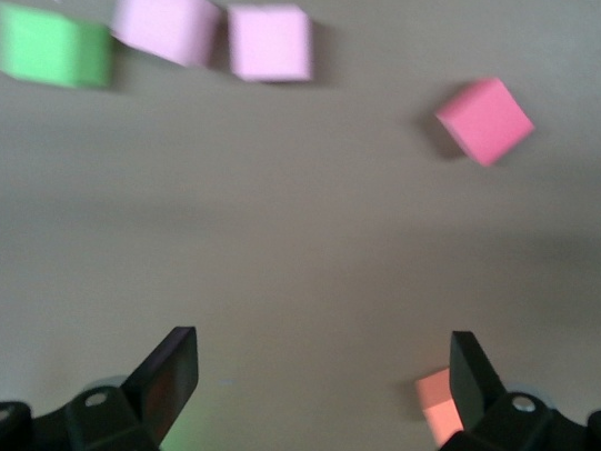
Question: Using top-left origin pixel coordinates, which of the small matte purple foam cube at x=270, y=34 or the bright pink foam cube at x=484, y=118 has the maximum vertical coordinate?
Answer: the bright pink foam cube

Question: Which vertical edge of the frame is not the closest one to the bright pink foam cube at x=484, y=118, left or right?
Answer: left

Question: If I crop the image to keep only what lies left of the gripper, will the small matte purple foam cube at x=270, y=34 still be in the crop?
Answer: yes

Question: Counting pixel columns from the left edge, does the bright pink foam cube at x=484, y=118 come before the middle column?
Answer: no

